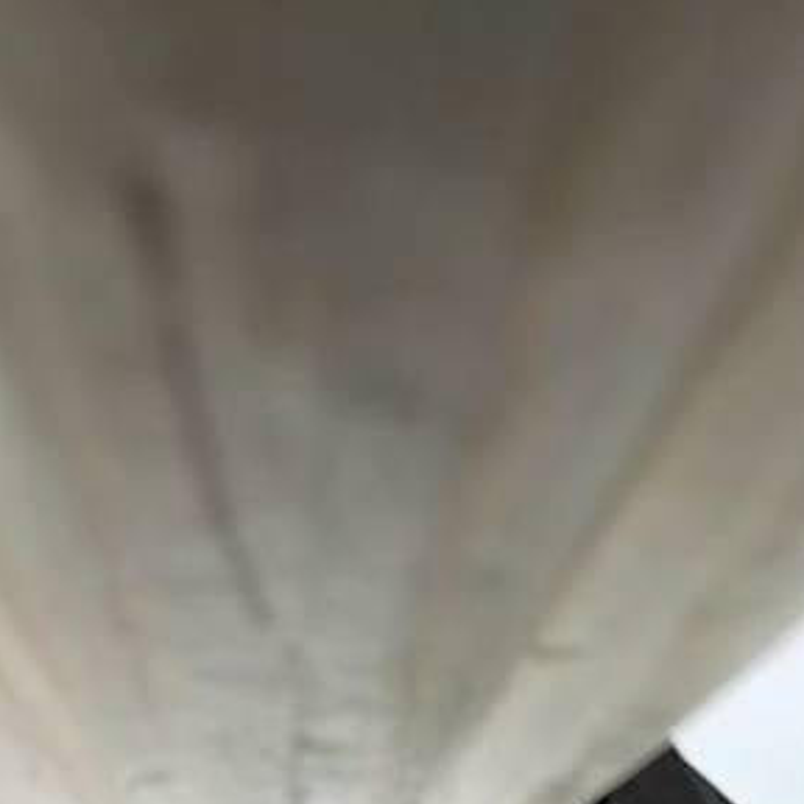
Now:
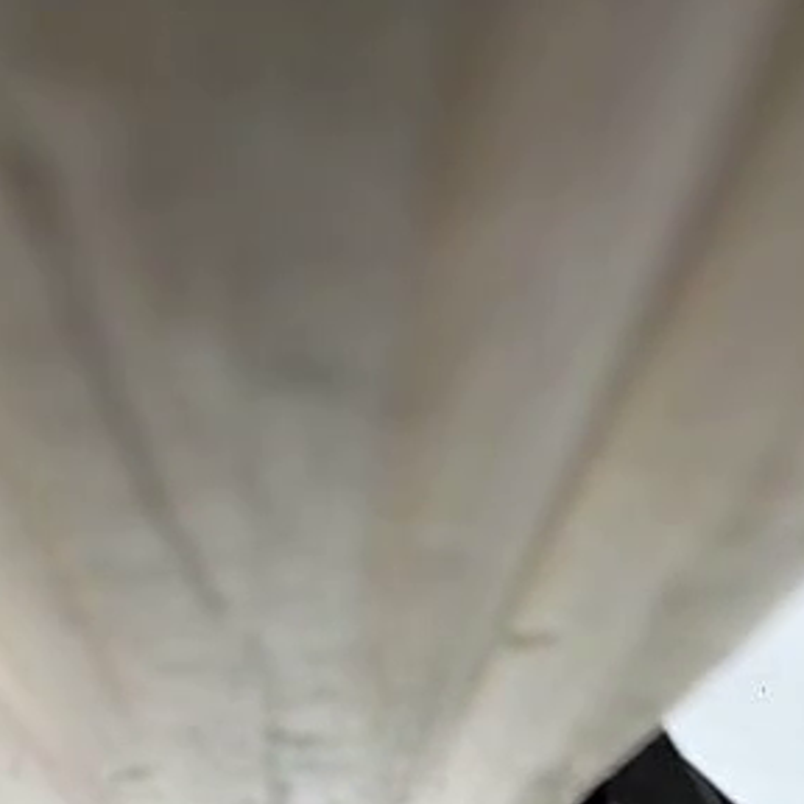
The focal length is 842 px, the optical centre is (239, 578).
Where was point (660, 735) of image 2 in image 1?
on the gripper
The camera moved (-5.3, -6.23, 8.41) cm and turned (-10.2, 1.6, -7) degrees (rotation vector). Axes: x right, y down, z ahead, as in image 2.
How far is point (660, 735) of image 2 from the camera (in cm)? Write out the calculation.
In image 1: it moves with the camera, so can't triangulate
Depth by eye ≈ 6.8 cm
